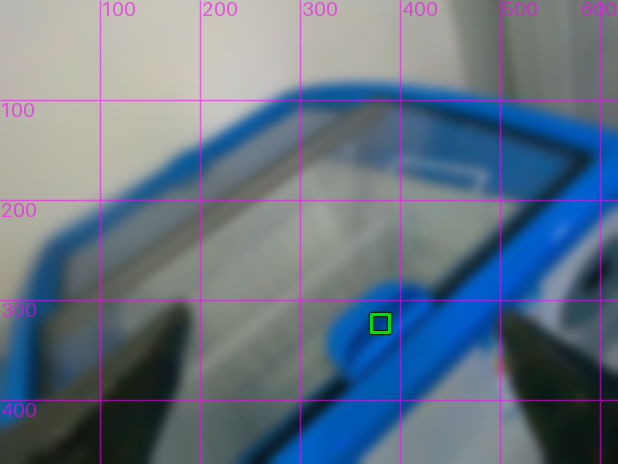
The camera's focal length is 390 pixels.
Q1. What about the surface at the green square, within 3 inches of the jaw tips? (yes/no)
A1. No.

